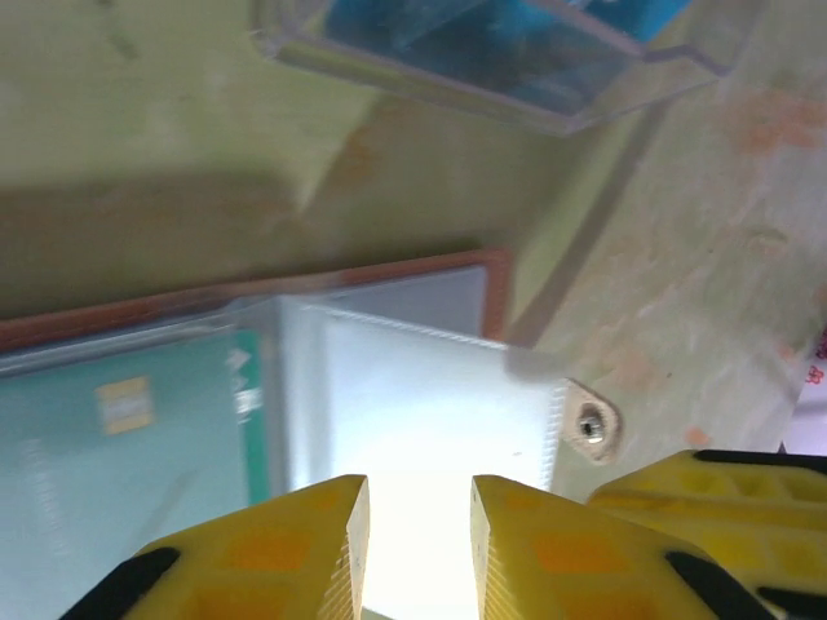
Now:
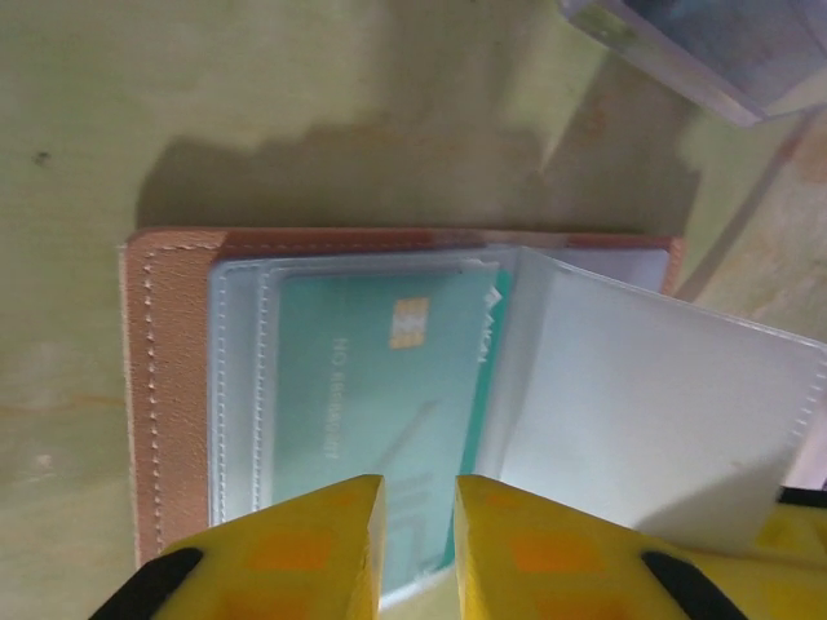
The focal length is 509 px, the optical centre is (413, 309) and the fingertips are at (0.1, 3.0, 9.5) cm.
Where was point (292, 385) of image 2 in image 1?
out of view
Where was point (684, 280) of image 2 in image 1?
[534, 294]
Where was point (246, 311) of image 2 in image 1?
out of view
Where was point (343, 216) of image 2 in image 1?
[14, 306]
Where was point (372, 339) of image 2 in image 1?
[76, 431]
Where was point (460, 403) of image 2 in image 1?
[228, 465]
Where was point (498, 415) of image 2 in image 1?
[299, 462]
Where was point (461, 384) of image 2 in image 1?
[223, 448]
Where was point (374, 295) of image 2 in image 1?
[63, 388]
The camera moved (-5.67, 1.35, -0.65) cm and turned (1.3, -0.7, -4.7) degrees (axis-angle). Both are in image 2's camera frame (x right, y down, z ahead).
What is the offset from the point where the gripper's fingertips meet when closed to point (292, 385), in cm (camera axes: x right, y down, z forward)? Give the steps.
In image 1: out of view, so can't triangulate
Depth by eye: about 9.7 cm
Right of the camera = (x - centre x) * depth / focal length = (292 - 413) * 9.7 / 509 = -2.3 cm
Down from the camera = (y - centre y) * depth / focal length = (385 - 309) * 9.7 / 509 = 1.4 cm
From the fingertips = (right, down, depth) - fingertips = (-2.3, 1.4, 9.7) - (0.1, 3.0, 9.5) = (-2.4, -1.6, 0.2) cm
Between the fingers? maybe
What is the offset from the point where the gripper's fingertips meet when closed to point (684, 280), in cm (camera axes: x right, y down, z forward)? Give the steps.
In image 1: (534, 294)
Lens distortion: small
Without the rotation = (534, 294) rotated by (-1.3, 0.7, 4.7) degrees = (541, 316)
Disparity in x = 541 - 684 = -143 px
Pixels from centre = 541 - 413 = 128 px
Depth = (focal length * move right - pixels from centre * move ahead) / disparity = (509 * (-5.67) - 128 * (-0.65)) / (-143) = (-2886.03 - (-83.2)) / (-143) = -2802.83 / (-143) = 19.6 cm
Right of the camera = (x - centre x) * depth / focal length = (684 - 413) * 19.6 / 509 = 10.4 cm
Down from the camera = (y - centre y) * depth / focal length = (280 - 309) * 19.6 / 509 = -1.1 cm
From the fingertips = (right, down, depth) - fingertips = (10.4, -1.1, 19.6) - (0.1, 3.0, 9.5) = (10.3, -4.1, 10.1) cm
Between the fingers? no
